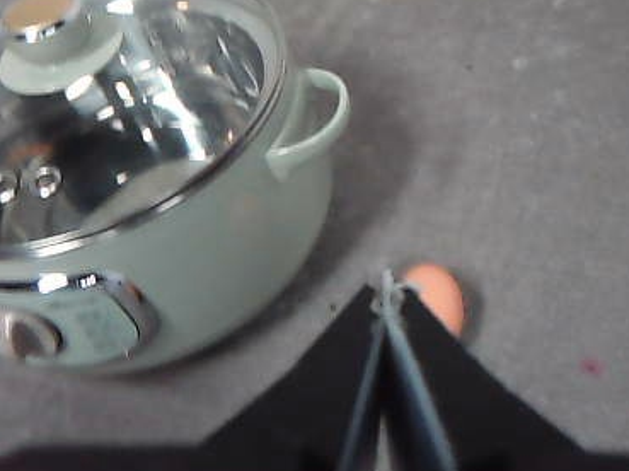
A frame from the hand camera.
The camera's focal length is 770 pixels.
The arm's lateral step to align the jaws with the knob seen at (23,335) is 18.7 cm to the left.
The along-axis distance from the fingertips to the lid works out to 37.3 cm.
The knob seen at (23,335) appears at a camera distance of 39.1 cm.
Straight-line range from the fingertips to the egg: 30.3 cm.
